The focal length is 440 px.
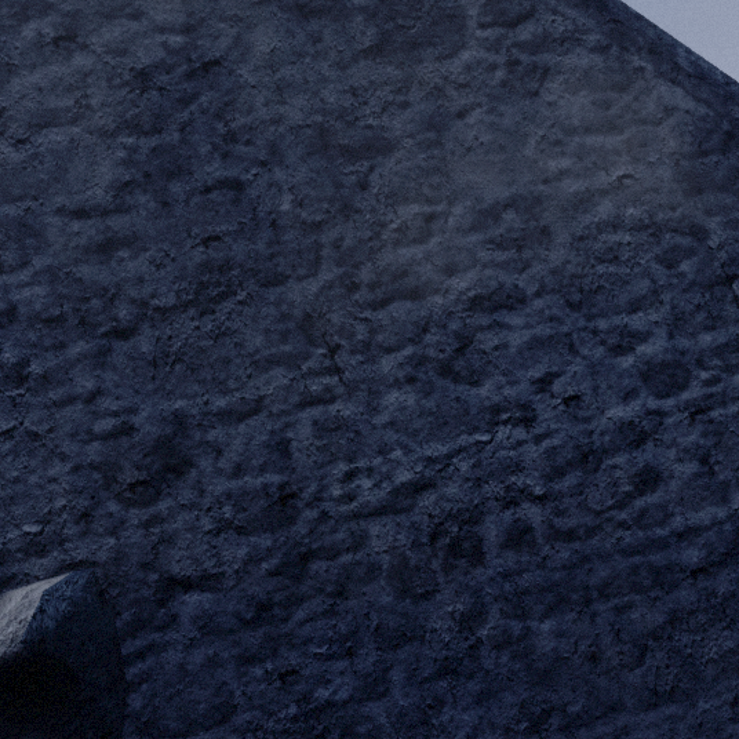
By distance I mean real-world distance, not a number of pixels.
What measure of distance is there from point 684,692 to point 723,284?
1900 mm

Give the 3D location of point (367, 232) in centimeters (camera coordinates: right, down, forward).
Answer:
(0, -61, 194)

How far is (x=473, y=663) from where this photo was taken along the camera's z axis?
77.4 inches

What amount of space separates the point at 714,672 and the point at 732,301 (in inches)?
68.1

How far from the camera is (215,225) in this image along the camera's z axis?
192cm

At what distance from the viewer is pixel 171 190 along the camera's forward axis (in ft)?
6.30

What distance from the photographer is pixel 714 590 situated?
6.53 feet

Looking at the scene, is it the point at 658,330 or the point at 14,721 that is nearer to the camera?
the point at 14,721

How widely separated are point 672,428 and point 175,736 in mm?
2535

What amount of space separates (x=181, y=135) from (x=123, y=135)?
24cm

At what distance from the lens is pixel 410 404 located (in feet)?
6.37

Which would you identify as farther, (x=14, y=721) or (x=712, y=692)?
(x=712, y=692)

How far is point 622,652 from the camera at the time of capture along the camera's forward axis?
6.50ft

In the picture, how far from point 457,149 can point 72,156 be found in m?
1.65

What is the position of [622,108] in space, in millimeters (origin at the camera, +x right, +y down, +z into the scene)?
(1193, -1232, 1965)

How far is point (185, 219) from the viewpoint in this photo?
1.92 metres

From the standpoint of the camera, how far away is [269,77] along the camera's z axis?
6.33 feet

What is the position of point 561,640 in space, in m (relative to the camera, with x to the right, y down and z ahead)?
(0.87, 1.22, 1.98)

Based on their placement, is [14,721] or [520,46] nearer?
[14,721]

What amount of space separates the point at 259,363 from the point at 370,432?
0.56 m

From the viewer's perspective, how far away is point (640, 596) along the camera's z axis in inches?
78.0
